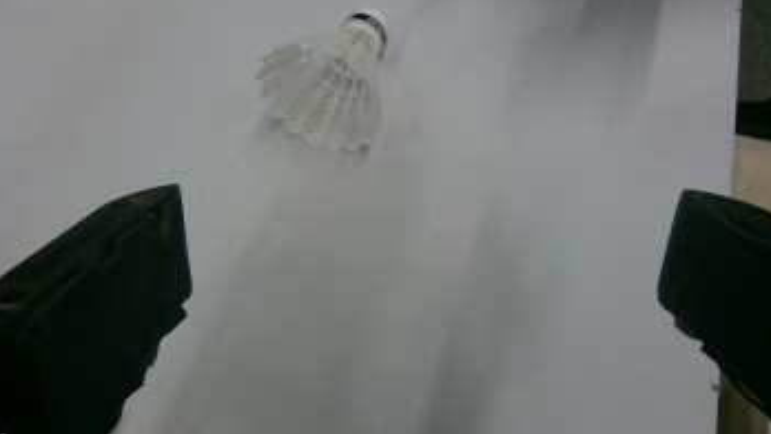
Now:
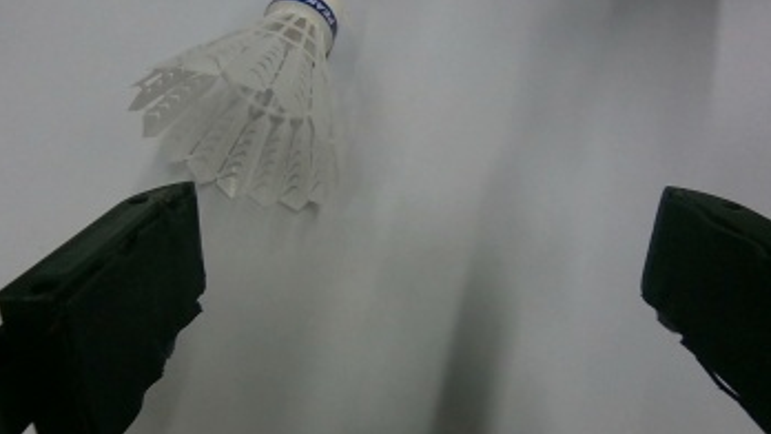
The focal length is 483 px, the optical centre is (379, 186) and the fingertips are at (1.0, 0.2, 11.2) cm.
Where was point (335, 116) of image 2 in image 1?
[382, 95]
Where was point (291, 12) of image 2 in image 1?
[356, 27]
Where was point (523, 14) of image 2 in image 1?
[517, 30]
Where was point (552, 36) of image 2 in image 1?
[537, 46]
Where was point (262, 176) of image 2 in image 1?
[331, 132]
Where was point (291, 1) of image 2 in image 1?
[357, 20]
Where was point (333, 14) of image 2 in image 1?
[384, 29]
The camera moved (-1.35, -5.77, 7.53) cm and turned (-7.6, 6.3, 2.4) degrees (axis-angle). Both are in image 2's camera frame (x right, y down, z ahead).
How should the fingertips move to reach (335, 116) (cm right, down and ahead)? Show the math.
Same point in image 1: (382, 95)
Lens distortion: small
Without the rotation = (382, 95) rotated by (7.6, -6.3, -2.4) degrees = (322, 27)
Shift in y = 27 - 116 = -89 px
Pixels from centre = 27 - 186 = -159 px
Depth = (focal length * move down - pixels from centre * move ahead) / shift = (483 * (-5.77) - (-159) * 7.53) / (-89) = (-2786.91 - (-1197.27)) / (-89) = -1589.64 / (-89) = 17.9 cm
Right of the camera = (x - centre x) * depth / focal length = (335 - 379) * 17.9 / 483 = -1.6 cm
Down from the camera = (y - centre y) * depth / focal length = (116 - 186) * 17.9 / 483 = -2.6 cm
Offset = (right, down, depth) - fingertips = (-1.6, -2.6, 17.9) - (1.0, 0.2, 11.2) = (-2.6, -2.8, 6.7) cm
Between the fingers? no
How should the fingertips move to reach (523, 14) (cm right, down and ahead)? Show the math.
Same point in image 1: (517, 30)
Lens distortion: small
Without the rotation = (517, 30) rotated by (7.6, -6.3, -2.4) degrees = (459, -44)
Shift in x = 459 - 523 = -64 px
Pixels from centre = 459 - 379 = 80 px
Depth = (focal length * move right - pixels from centre * move ahead) / shift = (483 * (-1.35) - 80 * 7.53) / (-64) = (-652.05 - 602.4) / (-64) = -1254.45 / (-64) = 19.6 cm
Right of the camera = (x - centre x) * depth / focal length = (523 - 379) * 19.6 / 483 = 5.8 cm
Down from the camera = (y - centre y) * depth / focal length = (14 - 186) * 19.6 / 483 = -7.0 cm
Offset = (right, down, depth) - fingertips = (5.8, -7.0, 19.6) - (1.0, 0.2, 11.2) = (4.8, -7.2, 8.4) cm
Between the fingers? no
